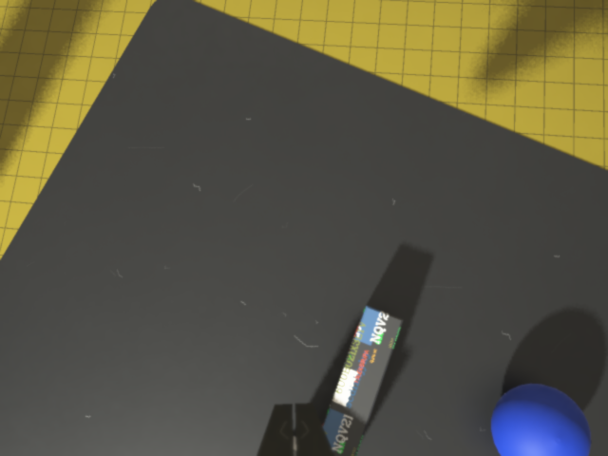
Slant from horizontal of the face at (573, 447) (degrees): 21
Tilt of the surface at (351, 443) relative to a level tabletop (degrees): 0
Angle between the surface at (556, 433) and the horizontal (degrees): 8
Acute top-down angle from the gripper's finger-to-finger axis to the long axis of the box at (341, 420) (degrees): 67
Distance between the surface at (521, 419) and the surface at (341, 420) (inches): 3
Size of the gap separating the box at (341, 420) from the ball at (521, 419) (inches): 2
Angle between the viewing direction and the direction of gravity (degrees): 12
